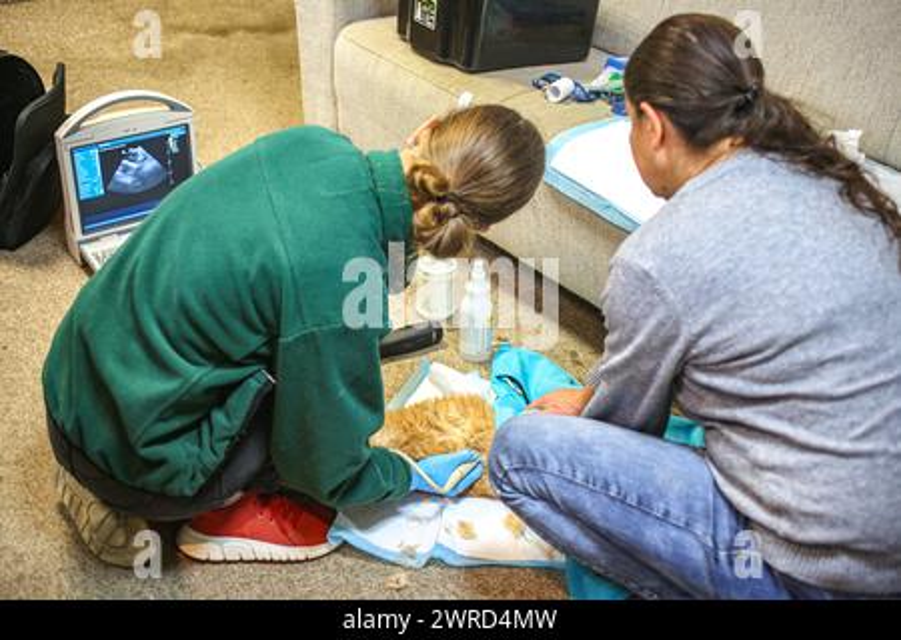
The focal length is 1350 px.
Side to side, the width of the red sneaker is about 0.11 m.
The woman in green hoodie at (265, 339) and the red sneaker at (259, 531) are 0.41 m apart.
At its longest, the white bottle at (477, 317) measures roughly 0.21 m.
